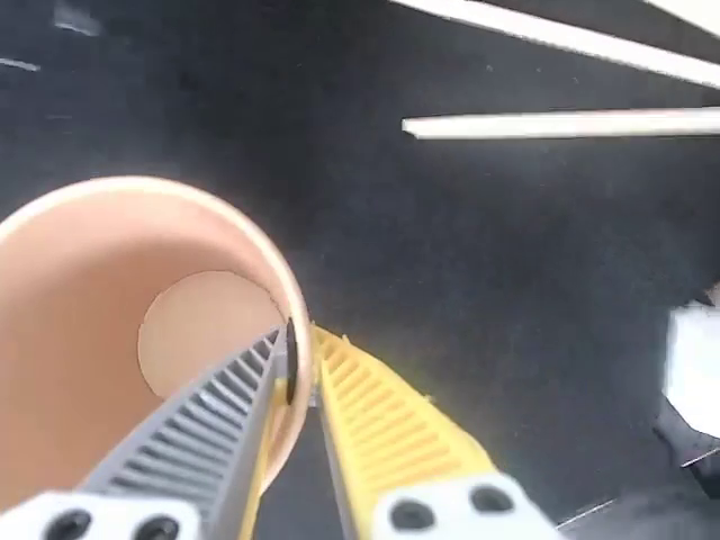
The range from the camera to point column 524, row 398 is 254 mm.
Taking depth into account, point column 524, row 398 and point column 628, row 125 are 134 mm apart.
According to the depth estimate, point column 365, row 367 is 119 mm from the camera.
